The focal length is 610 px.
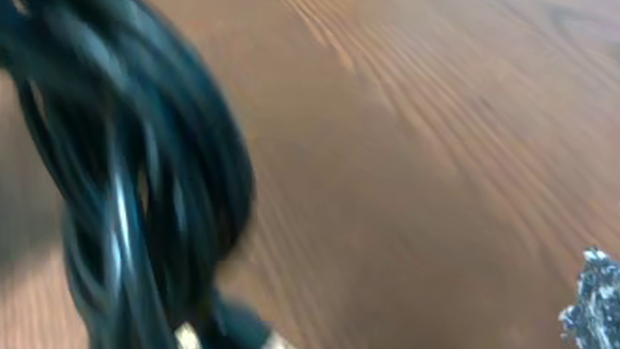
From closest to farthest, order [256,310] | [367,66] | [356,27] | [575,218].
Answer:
[256,310]
[575,218]
[367,66]
[356,27]

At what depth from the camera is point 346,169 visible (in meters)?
0.522

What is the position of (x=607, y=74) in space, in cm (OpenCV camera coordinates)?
(28.5, -9.8, 60.7)

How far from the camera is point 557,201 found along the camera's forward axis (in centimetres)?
49.5

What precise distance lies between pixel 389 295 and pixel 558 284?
115 millimetres

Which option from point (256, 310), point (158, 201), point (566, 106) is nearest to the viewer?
point (158, 201)

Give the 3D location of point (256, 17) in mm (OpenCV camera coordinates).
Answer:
(-64, -185, 704)

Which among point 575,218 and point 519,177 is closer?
point 575,218

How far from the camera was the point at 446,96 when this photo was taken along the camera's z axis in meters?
0.590

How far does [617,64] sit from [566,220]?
226 mm

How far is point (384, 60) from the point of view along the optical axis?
2.078 feet

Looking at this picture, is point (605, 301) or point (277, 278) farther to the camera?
point (277, 278)

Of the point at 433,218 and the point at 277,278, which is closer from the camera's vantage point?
the point at 277,278

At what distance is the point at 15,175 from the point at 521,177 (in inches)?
17.08

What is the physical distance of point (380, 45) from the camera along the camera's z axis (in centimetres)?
65.4

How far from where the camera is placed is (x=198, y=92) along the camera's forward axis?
0.139 meters

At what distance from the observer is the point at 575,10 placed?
693 millimetres

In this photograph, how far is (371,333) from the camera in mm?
416

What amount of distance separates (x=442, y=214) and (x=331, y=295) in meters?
0.113

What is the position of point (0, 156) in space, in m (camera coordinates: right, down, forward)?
(-0.288, -0.016, 0.544)

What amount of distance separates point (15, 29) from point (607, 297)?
123 mm

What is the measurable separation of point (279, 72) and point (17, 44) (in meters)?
0.504

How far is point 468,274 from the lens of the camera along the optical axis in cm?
44.7
